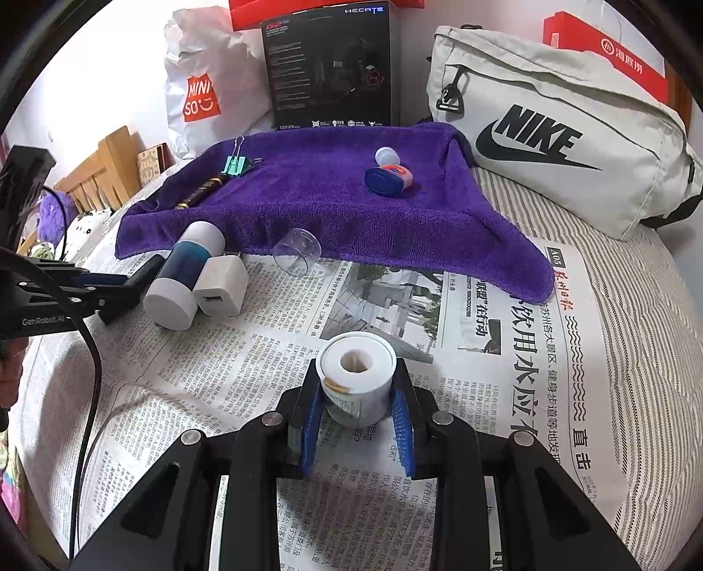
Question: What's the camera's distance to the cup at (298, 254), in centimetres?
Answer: I'd estimate 16.7 cm.

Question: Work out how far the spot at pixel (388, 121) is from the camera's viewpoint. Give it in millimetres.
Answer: 356 mm from the camera.

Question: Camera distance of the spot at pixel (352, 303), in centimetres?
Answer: Close to 15.6 cm.

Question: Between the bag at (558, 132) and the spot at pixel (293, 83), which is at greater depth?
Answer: The spot at pixel (293, 83), I'd say.

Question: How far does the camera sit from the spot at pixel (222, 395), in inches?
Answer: Somewhere near 4.7 in.

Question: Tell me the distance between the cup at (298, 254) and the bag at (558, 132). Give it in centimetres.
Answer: ~27.8 cm

